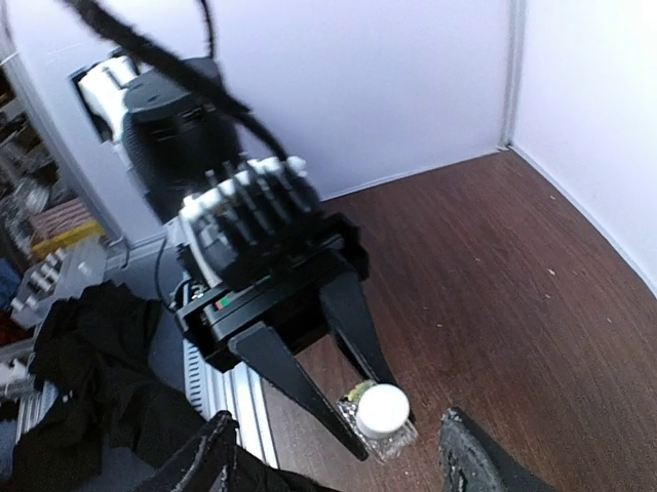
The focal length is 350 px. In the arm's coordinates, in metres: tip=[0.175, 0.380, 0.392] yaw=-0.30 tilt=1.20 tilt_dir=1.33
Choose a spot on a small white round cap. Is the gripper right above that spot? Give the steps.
Small white round cap: at (384, 407)
Going straight down, the gripper lands at: (357, 458)
Offset right in the image: about 0.014 m
Offset up in the image: about 0.016 m
Image right, in the arm's axes = (cos(yaw), sin(yaw)) = (cos(-0.30), sin(-0.30)) = (0.955, -0.296)
Image up, in the arm's axes = (-sin(yaw), cos(yaw)) = (0.296, 0.955)
Move = offset right * image right + offset up * image up = 0.014 * (0.955, -0.296) + 0.016 * (0.296, 0.955) = (0.018, 0.011) m
New position = tip + move = (0.175, 0.380) + (0.018, 0.011) = (0.193, 0.391) m
Length of the move = sqrt(0.018^2 + 0.011^2) = 0.021 m
Lined up (within 0.02 m)? 0.021 >= 0.02, so no
